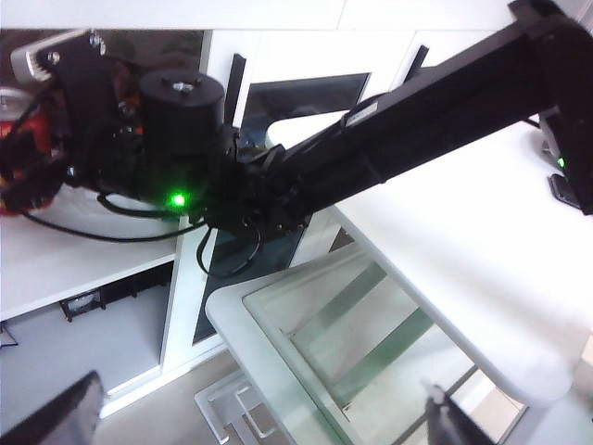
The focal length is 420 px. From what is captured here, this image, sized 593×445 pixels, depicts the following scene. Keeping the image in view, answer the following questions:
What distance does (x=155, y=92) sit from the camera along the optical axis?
0.964ft

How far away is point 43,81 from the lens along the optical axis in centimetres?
31.5

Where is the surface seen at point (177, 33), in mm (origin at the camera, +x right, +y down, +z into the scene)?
(-141, -210, 469)

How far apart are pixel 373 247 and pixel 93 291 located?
31.69 inches

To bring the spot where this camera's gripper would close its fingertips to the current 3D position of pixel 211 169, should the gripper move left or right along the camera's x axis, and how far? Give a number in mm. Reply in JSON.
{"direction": "left", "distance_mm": 63}

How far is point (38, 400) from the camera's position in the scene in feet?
2.894

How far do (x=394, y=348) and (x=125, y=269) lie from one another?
466mm

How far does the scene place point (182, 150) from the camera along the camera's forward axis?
0.312 meters

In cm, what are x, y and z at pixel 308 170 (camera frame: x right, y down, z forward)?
(0.3, -4.0, 31.4)

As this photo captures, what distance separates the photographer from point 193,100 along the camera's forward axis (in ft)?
0.974

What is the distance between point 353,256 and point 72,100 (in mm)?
763

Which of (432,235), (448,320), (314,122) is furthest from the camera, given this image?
(314,122)

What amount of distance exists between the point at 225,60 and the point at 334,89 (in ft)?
0.737

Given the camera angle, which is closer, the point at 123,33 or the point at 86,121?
the point at 86,121

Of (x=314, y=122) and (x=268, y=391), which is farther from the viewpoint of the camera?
(x=268, y=391)

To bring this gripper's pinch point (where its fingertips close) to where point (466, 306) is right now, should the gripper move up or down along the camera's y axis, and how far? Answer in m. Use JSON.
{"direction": "down", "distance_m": 0.047}

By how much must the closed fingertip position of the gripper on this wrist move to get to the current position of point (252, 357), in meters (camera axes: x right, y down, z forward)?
(-0.083, 0.199, 0.651)

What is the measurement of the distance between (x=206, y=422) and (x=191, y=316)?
0.301m

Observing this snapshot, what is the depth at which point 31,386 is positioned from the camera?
2.940 ft

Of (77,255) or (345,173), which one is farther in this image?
(77,255)

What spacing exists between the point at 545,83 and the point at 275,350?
64.5 cm

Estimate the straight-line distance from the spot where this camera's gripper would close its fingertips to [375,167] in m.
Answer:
0.217

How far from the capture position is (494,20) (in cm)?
85.1

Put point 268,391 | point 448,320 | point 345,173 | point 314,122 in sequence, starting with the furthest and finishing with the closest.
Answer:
point 268,391 > point 314,122 > point 448,320 > point 345,173

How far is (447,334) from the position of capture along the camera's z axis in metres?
0.418

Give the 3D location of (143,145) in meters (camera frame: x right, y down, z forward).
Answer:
(-0.137, -0.067, 0.358)

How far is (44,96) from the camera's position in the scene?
332 mm
